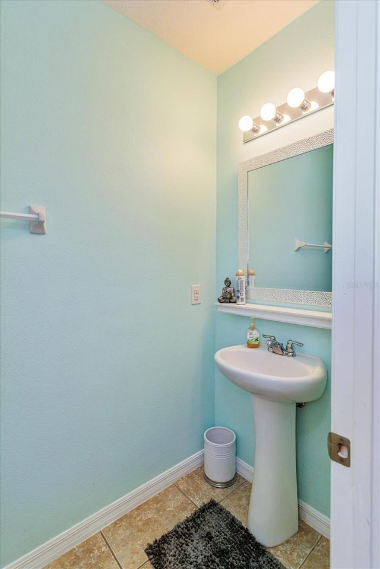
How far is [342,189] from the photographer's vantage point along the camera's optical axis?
1.62 ft

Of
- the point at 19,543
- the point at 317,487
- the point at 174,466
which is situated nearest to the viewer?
the point at 19,543

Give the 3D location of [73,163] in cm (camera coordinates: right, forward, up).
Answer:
(-52, 120, 54)

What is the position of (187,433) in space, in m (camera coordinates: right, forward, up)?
(-0.01, 1.69, -0.94)

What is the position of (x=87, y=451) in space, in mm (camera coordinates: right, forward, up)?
(-488, 1275, -800)

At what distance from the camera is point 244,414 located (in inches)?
65.2

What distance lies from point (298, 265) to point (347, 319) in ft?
3.20

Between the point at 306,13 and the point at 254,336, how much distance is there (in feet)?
5.41

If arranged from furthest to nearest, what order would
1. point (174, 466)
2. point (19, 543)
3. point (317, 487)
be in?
point (174, 466) → point (317, 487) → point (19, 543)

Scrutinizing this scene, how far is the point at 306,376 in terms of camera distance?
3.73 ft

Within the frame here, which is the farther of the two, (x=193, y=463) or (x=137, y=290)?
(x=193, y=463)

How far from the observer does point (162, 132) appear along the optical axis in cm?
150

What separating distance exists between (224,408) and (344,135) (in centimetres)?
171

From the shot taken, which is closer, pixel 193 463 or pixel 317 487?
pixel 317 487

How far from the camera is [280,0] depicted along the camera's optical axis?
1269mm

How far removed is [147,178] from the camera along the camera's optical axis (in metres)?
1.45

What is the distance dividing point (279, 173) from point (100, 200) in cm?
96

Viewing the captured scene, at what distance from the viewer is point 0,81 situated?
3.35 ft

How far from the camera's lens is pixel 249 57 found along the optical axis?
157 cm

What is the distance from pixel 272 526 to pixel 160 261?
1382 mm

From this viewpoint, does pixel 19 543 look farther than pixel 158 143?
No

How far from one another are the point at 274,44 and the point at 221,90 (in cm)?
39

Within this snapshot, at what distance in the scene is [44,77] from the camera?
1.12 m
